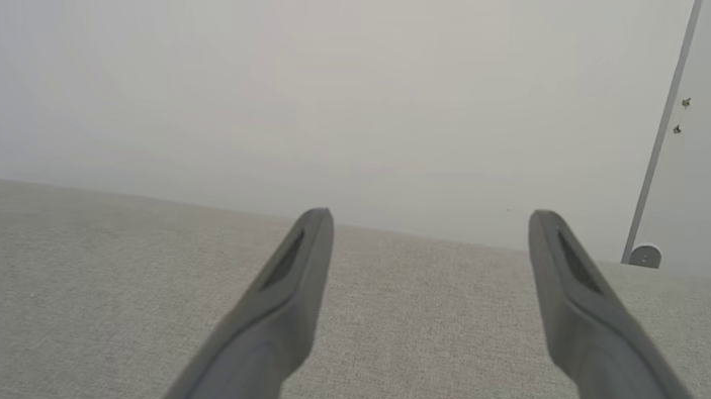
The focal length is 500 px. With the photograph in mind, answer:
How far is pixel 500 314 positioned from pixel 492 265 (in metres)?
0.079

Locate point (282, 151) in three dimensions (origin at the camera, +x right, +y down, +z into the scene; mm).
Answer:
(-95, -66, 685)

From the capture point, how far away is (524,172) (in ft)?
2.015

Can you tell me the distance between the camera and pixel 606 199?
1.978 feet

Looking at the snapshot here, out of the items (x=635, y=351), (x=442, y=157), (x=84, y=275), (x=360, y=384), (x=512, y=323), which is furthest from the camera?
(x=442, y=157)

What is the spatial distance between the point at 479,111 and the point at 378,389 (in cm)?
39.2

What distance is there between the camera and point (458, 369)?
314mm

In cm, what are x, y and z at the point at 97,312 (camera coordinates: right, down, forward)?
(-17.2, 7.6, 36.6)

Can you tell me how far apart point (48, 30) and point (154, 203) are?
0.322 metres

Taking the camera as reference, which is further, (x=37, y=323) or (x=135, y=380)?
(x=37, y=323)

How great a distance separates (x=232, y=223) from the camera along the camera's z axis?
0.506 metres

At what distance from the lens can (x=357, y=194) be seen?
68.6cm

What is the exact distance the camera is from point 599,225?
0.620 metres

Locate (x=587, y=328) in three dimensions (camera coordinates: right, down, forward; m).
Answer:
(0.036, 0.020, 0.075)

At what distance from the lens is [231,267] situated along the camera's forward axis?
418mm

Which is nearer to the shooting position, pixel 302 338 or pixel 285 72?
pixel 302 338

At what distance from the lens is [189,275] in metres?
0.407

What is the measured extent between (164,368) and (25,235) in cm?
23.0

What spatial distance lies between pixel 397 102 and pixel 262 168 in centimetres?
21.3

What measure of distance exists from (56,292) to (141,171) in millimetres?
394

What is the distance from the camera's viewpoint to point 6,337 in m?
0.345

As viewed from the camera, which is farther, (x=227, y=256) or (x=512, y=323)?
(x=227, y=256)

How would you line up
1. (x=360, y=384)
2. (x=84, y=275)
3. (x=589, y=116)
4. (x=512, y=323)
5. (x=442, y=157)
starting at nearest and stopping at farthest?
(x=360, y=384), (x=512, y=323), (x=84, y=275), (x=589, y=116), (x=442, y=157)
